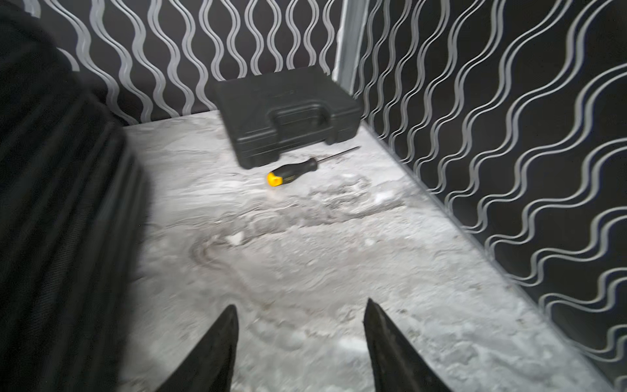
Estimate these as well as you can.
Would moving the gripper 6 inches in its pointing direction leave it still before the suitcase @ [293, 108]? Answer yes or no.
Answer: yes
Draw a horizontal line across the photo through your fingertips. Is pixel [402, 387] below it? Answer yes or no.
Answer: yes
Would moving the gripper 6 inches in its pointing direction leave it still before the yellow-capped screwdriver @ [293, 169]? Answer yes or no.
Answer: yes
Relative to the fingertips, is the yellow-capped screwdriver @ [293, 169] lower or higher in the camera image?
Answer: higher
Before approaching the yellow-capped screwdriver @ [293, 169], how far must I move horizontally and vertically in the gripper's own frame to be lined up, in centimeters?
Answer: left: 2.4 centimeters; down: 3.5 centimeters
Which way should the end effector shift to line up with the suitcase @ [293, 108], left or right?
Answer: left
